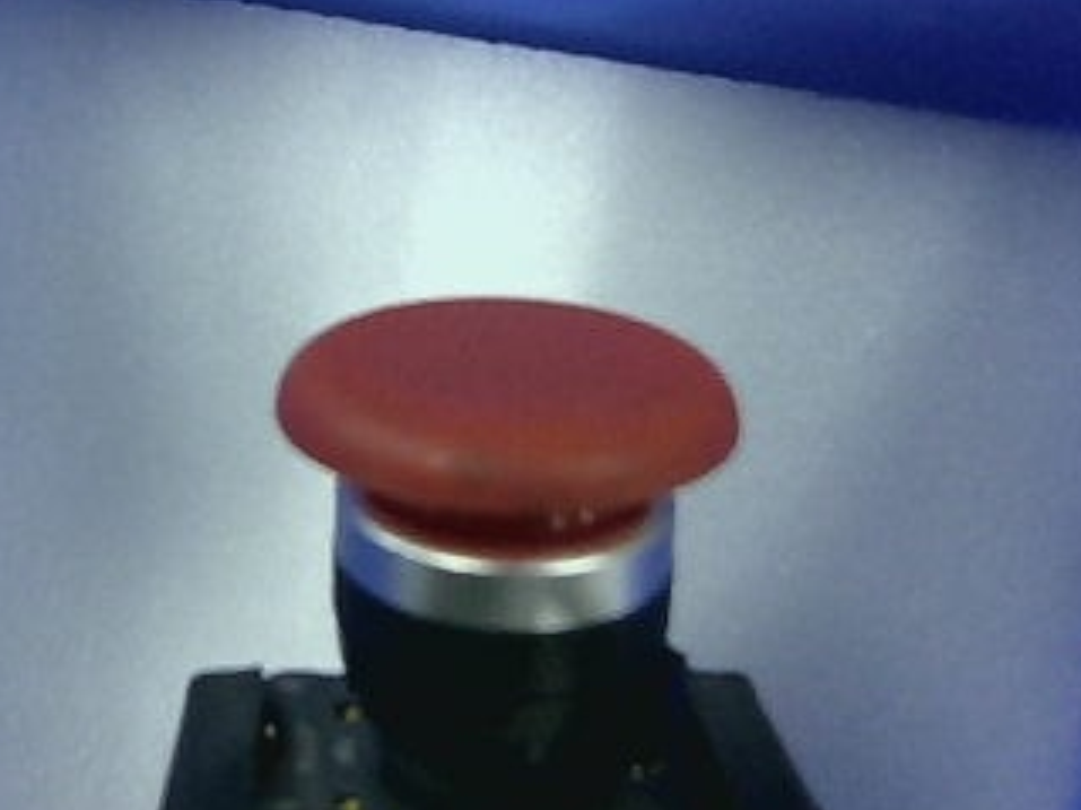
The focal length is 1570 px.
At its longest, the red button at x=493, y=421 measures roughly 4 centimeters.
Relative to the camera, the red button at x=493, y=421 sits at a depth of 13 centimeters.
